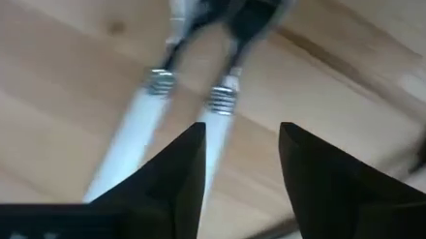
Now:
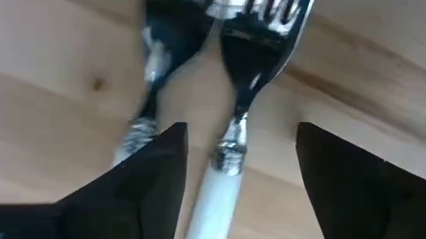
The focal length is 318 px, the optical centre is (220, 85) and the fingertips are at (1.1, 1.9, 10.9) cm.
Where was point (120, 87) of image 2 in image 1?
[135, 32]
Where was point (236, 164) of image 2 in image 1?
[229, 108]
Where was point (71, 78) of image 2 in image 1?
[94, 20]
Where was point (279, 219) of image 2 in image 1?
[258, 161]
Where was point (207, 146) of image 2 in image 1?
[204, 90]
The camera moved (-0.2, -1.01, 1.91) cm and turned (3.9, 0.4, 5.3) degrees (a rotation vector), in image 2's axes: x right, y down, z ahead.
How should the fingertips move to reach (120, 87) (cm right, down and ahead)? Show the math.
Same point in image 1: (135, 32)
Lens distortion: small
With the camera's turn undone = (135, 32) rotated by (-3.9, -0.4, -5.3) degrees = (130, 62)
Parallax in y = 62 − 87 = -25 px
Pixels from centre = 62 − 85 = -23 px
Depth = (focal length × move down − pixels from centre × move ahead) ÷ parallax = (318 × (-1.01) − (-23) × 1.91) ÷ (-25) = (-321.18 − (-43.93)) ÷ (-25) = -277.25 ÷ (-25) = 11.1 cm
Right of the camera = (x − centre x) × depth ÷ focal length = (120 − 220) × 11.1 ÷ 318 = -3.5 cm
Down from the camera = (y − centre y) × depth ÷ focal length = (87 − 85) × 11.1 ÷ 318 = 0.1 cm
From the fingertips = (right, down, depth) − fingertips = (-3.5, 0.1, 11.1) − (1.1, 1.9, 10.9) = (-4.6, -1.8, 0.2) cm
Would the fingertips close on that exact spot? maybe
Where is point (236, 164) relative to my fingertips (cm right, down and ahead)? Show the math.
Same point in image 1: (229, 108)
Lens distortion: small
With the camera's turn undone = (229, 108) rotated by (-3.9, -0.4, -5.3) degrees = (230, 129)
Parallax in y = 129 − 164 = -35 px
Pixels from centre = 129 − 85 = 44 px
Depth = (focal length × move down − pixels from centre × move ahead) ÷ parallax = (318 × (-1.01) − 44 × 1.91) ÷ (-35) = (-321.18 − 84.04) ÷ (-35) = -405.22 ÷ (-35) = 11.6 cm
Right of the camera = (x − centre x) × depth ÷ focal length = (236 − 220) × 11.6 ÷ 318 = 0.6 cm
Down from the camera = (y − centre y) × depth ÷ focal length = (164 − 85) × 11.6 ÷ 318 = 2.9 cm
From the fingertips = (right, down, depth) − fingertips = (0.6, 2.9, 11.6) − (1.1, 1.9, 10.9) = (-0.5, 1.0, 0.7) cm
Would the fingertips close on that exact spot? maybe
